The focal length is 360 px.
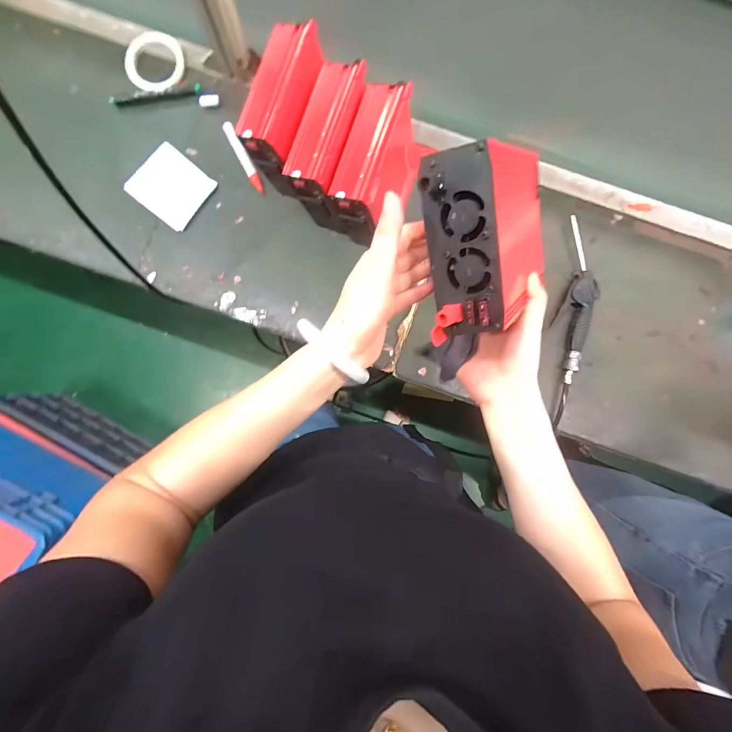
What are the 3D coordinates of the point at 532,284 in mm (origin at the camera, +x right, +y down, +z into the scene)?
(160, -79, 351)

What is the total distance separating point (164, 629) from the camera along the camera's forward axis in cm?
15.6

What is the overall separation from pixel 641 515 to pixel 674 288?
0.390 metres

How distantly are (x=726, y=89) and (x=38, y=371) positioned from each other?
6.998ft

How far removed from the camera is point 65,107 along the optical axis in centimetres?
59.8

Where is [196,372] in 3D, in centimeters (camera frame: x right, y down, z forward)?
(-65.6, 2.4, 140.9)

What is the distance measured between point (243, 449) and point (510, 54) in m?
1.170

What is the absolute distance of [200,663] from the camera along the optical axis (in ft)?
0.473

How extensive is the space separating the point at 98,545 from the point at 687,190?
1.337m

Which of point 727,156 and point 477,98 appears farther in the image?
point 477,98

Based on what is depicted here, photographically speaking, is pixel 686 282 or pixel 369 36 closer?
pixel 686 282

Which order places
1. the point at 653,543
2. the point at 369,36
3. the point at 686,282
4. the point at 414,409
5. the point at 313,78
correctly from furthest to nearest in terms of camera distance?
the point at 414,409 → the point at 369,36 → the point at 686,282 → the point at 653,543 → the point at 313,78

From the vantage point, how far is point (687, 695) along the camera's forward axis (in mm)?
197

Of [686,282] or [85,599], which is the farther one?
[686,282]

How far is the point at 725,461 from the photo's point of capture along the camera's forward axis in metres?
0.617

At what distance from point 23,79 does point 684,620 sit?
1.302 meters

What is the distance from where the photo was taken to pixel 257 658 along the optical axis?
0.477 feet

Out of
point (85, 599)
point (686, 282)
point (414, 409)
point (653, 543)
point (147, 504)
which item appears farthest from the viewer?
point (414, 409)

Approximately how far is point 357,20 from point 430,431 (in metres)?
1.193

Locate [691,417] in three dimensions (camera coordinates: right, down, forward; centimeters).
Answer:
(55.9, 8.8, 62.5)

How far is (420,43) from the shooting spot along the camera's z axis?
0.960 meters

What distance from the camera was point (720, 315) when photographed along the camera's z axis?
2.022ft

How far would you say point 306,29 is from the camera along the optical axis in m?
0.474
